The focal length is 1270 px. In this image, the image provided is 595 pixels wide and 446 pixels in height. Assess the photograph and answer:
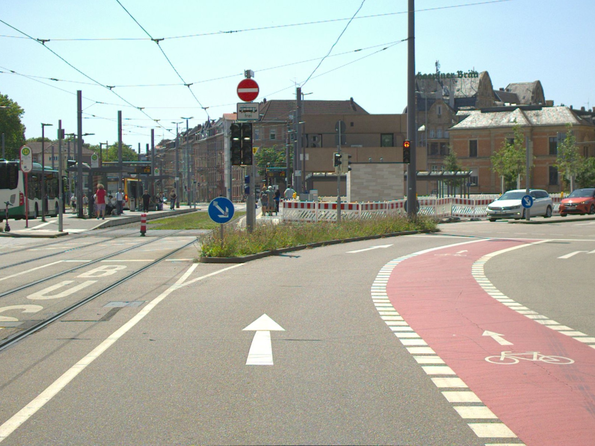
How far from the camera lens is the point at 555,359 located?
40.2ft

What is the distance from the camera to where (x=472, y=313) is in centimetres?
1719

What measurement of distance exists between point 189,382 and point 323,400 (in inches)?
58.2

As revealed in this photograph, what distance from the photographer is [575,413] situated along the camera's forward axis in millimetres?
9247

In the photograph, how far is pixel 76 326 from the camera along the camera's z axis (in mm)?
15314

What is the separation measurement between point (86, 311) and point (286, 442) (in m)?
9.33

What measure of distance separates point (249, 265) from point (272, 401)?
17.5 metres

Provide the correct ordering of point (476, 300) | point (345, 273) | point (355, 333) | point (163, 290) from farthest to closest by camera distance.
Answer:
point (345, 273), point (163, 290), point (476, 300), point (355, 333)

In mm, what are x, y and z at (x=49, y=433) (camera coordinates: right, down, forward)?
(-1646, 1385, 8459)

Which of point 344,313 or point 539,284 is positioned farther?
point 539,284

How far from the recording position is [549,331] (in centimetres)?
1488

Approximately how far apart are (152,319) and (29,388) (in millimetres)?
5477

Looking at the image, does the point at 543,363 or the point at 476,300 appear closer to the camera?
the point at 543,363

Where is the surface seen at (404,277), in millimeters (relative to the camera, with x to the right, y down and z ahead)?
(2014, 1034, 24106)

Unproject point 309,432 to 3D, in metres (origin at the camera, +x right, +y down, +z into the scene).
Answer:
(0.08, 1.39, 8.53)

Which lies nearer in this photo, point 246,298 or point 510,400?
point 510,400

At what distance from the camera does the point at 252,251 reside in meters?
29.0

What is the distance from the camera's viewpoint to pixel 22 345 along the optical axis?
1340 cm

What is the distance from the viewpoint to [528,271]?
26108mm

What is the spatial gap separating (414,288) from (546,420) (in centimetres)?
1271

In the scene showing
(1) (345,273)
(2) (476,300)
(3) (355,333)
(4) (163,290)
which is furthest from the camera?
(1) (345,273)

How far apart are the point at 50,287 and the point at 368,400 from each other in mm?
12723

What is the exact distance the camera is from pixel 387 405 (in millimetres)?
9643
